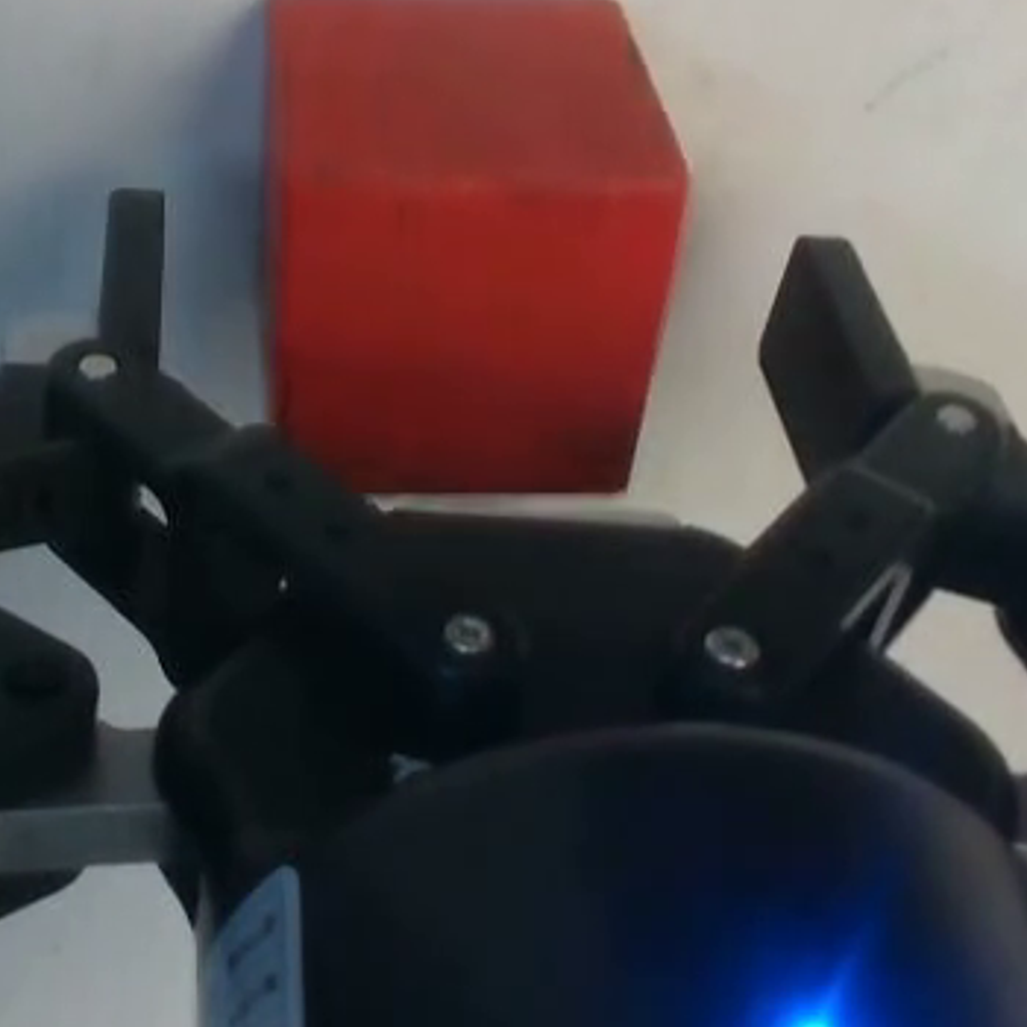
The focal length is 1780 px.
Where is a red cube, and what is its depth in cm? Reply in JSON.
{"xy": [476, 177], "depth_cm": 21.1}
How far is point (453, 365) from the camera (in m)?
0.23
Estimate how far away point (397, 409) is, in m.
0.23
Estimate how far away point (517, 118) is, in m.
0.22
